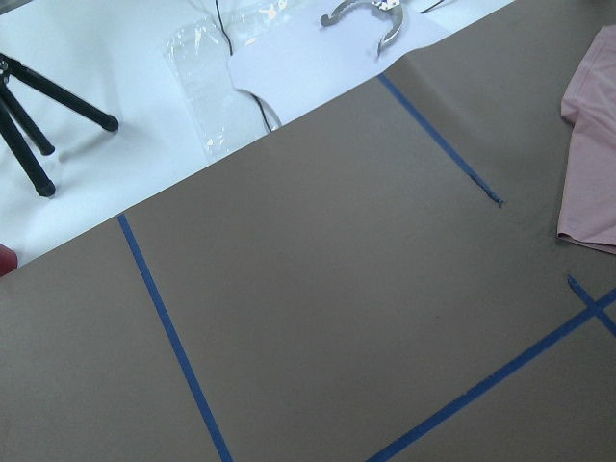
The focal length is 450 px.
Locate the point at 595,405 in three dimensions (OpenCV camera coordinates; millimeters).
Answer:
(277, 167, 431)

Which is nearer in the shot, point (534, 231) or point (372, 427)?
point (372, 427)

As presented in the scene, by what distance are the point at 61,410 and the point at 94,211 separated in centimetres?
33.3

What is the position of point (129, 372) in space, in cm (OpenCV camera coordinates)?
(-19.5, 15.1, 48.9)

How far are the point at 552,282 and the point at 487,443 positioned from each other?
18.5 centimetres

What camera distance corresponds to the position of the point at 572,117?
1.884ft

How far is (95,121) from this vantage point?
748mm

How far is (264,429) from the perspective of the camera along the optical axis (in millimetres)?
451

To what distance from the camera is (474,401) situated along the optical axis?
443 mm

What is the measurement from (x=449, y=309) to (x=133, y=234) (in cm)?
38.9

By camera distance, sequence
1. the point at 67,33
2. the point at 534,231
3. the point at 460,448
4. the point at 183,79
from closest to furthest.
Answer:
the point at 460,448, the point at 534,231, the point at 183,79, the point at 67,33

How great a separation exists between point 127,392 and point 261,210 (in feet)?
0.833

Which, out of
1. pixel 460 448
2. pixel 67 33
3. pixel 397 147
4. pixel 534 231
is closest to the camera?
pixel 460 448

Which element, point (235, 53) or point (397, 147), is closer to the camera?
point (397, 147)

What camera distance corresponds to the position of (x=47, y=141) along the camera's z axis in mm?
765

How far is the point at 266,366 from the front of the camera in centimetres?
47.7

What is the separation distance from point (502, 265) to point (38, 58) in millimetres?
921

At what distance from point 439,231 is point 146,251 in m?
0.354

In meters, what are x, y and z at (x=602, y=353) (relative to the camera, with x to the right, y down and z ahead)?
(0.296, 0.121, 0.450)

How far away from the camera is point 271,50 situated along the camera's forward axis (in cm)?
81.8

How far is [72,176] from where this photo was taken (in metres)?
0.746

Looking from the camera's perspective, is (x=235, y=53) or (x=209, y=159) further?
(x=235, y=53)

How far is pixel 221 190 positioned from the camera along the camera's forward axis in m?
0.579
